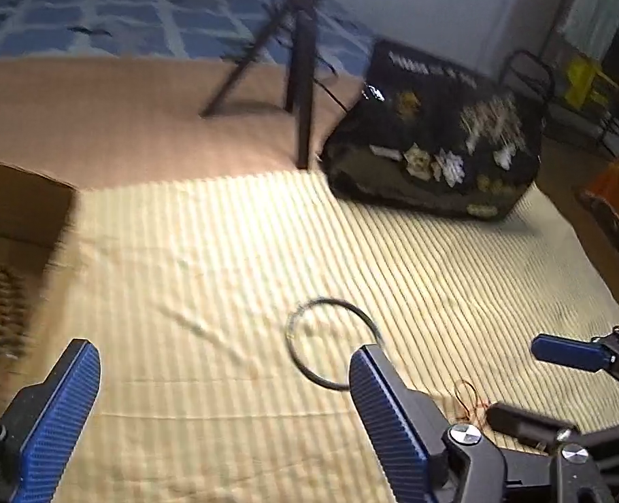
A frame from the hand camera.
Q1. how far away is pixel column 185, row 313 from the camera in this shot
A1. approximately 0.257 m

Q2. More than 4 m between the camera and pixel column 568, row 174? Answer yes or no.
A2. no

Q3. Tell me how far into the scene pixel column 342, row 12 sits, measured from the camera.
A3. approximately 1.095 m

Q4. Looking at this photo, what's the depth of pixel column 296, row 307?
A4. approximately 0.290 m

Q5. Determine whether pixel column 518, row 39 or pixel column 224, row 95 is closer to the camera.
A5. pixel column 224, row 95

Q6. Depth reading at pixel column 176, row 307?
A6. approximately 0.257 m

Q7. What's the straight distance from pixel column 296, row 307 over to pixel column 224, row 95?
A7. approximately 0.261 m

